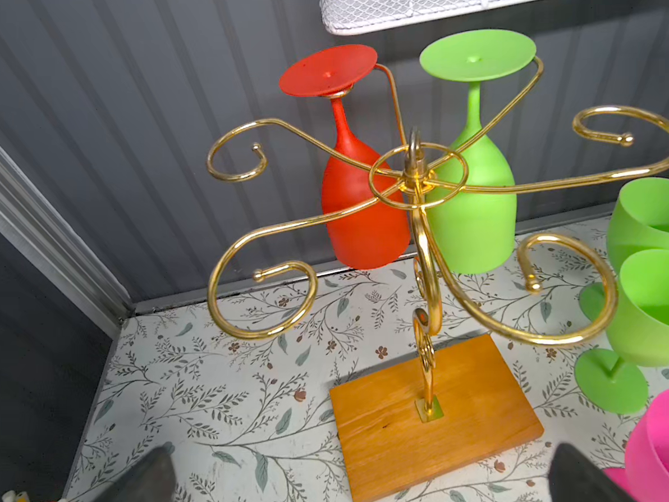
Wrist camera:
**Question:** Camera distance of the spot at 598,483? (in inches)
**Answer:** 2.9 in

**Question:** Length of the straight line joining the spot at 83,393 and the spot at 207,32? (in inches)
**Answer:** 19.8 in

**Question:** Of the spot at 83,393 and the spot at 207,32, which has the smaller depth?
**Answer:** the spot at 207,32

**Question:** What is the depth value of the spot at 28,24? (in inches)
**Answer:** 15.6 in

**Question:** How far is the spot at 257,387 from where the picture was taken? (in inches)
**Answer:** 19.9 in

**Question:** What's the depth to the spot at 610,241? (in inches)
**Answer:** 16.0 in

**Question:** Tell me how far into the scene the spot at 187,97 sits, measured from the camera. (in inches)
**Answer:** 18.0 in

